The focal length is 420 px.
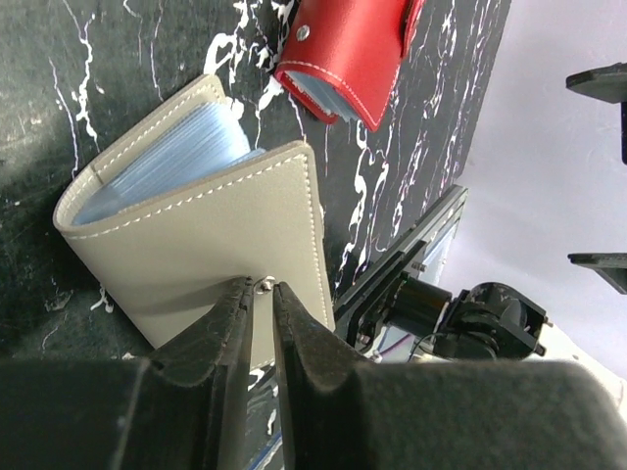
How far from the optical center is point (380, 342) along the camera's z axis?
1.693ft

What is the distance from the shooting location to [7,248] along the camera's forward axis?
4.32 inches

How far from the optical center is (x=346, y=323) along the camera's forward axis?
0.418m

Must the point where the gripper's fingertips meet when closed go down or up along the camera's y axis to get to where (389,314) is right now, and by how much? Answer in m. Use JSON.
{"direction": "down", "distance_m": 0.072}

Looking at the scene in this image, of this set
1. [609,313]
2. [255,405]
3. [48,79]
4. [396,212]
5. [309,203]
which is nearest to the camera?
[48,79]

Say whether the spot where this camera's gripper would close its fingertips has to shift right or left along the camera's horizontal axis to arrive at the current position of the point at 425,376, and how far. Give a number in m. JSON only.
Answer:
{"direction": "right", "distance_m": 0.027}

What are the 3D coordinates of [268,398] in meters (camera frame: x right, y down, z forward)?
(-0.035, 0.125, 0.320)

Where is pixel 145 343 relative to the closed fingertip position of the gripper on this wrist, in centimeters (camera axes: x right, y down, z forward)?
(-5.2, 2.7, 2.4)

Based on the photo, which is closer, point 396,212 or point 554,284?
point 396,212

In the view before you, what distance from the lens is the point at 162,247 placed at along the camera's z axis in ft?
0.403

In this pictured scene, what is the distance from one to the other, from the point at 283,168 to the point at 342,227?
199 mm

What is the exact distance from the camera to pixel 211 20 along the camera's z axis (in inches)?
5.80

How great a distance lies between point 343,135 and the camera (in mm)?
271

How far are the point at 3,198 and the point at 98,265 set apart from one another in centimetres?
3.1

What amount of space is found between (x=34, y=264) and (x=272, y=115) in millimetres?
122

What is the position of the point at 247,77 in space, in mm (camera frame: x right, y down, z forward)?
(-28, -65, 174)

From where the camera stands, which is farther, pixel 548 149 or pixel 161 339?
pixel 548 149

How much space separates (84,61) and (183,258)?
63mm

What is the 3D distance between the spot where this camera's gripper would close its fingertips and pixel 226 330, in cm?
5.3

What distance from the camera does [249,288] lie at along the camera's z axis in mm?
136

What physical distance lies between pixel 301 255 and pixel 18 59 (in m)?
0.099

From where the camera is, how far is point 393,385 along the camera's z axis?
0.033m

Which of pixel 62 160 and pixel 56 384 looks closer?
pixel 56 384

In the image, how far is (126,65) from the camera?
12.4cm

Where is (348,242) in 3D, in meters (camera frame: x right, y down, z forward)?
(0.027, 0.006, 0.343)

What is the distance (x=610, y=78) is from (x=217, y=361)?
0.774 ft

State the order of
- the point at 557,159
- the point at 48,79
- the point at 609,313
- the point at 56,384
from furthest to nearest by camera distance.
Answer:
the point at 609,313 → the point at 557,159 → the point at 48,79 → the point at 56,384
